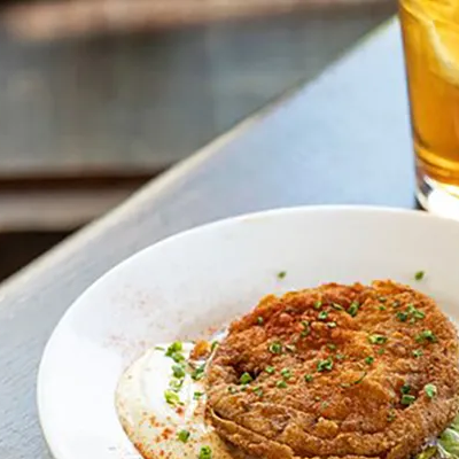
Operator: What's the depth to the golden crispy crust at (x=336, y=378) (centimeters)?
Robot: approx. 64.1cm
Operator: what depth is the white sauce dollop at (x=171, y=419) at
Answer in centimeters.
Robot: approx. 64.7cm
